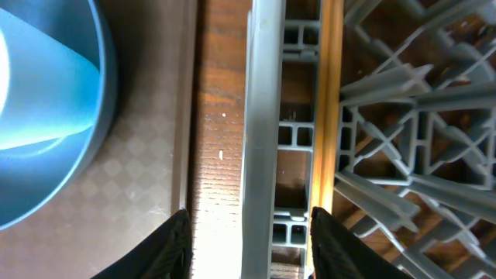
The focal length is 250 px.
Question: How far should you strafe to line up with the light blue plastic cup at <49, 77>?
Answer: Around 9.5 cm left.

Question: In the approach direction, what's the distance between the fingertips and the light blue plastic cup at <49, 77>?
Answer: Approximately 4.9 cm.

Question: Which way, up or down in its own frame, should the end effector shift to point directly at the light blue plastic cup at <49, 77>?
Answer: Move up.

